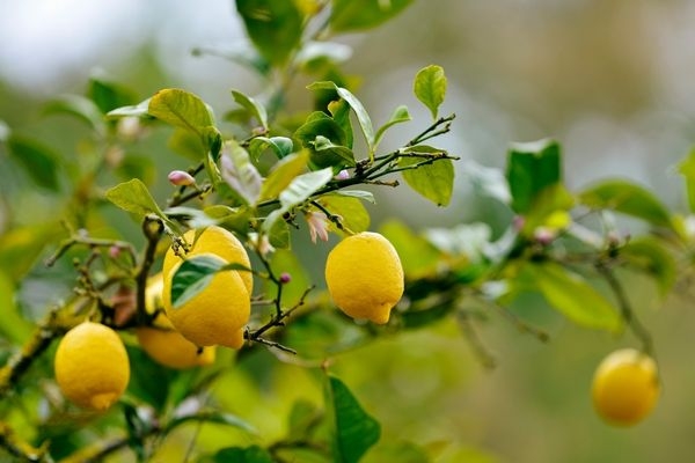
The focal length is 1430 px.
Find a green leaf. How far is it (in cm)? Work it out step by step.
Location: (627, 201)
Edge pixels: (582, 191), (670, 214)
Size in the image = √((670 − 582)² + (214 − 191)²) = 91 px
Physical size ≈ 9.7 cm
Distance = focal length × physical size ÷ size in the image = 1430 × 9.7 ÷ 91 = 152.4 cm
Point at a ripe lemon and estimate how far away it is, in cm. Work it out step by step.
Location: (365, 277)
Edge pixels: (356, 234), (374, 322)
Size in the image = √((374 − 356)² + (322 − 234)²) = 90 px
Physical size ≈ 6.6 cm
Distance = focal length × physical size ÷ size in the image = 1430 × 6.6 ÷ 90 = 104.9 cm
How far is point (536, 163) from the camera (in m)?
1.432
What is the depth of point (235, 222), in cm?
99.8
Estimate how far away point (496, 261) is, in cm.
144.8
